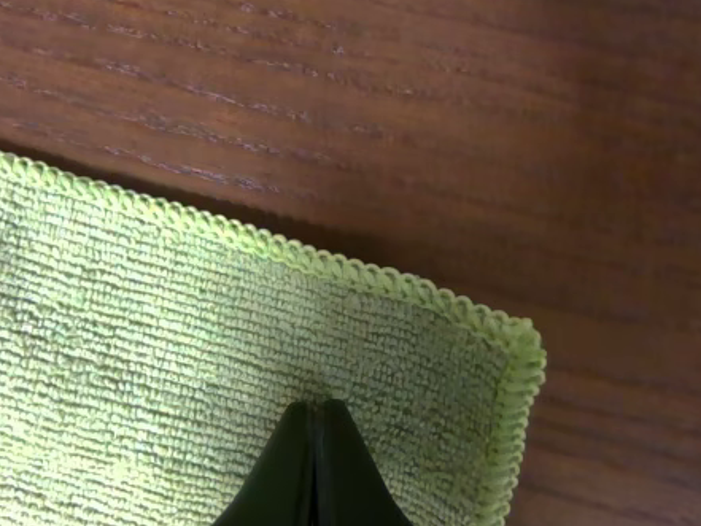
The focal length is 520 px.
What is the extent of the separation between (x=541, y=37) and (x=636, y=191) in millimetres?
35

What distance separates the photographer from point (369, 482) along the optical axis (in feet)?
0.219

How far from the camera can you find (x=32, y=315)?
0.094m

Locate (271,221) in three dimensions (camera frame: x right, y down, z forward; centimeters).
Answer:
(-1.5, -0.8, 9.8)

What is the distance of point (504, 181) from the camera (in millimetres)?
101

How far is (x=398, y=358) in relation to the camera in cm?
9.7

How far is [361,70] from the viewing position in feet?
0.323

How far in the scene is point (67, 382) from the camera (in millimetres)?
95

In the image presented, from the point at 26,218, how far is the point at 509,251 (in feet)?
0.302

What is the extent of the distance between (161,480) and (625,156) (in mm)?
108

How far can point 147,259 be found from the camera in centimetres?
9.4

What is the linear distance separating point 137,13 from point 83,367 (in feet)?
0.226

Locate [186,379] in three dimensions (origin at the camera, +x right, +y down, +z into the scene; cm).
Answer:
(-3.1, 2.2, 9.6)

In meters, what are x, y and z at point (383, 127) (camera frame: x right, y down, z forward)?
(0.006, -0.026, 0.099)

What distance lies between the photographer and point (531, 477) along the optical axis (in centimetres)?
10.2

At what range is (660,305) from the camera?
103 mm

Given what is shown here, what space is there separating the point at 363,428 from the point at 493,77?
0.234 ft

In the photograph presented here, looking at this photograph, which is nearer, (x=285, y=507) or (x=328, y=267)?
(x=285, y=507)

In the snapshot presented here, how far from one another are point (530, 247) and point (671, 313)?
0.030 metres

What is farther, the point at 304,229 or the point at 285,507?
the point at 304,229
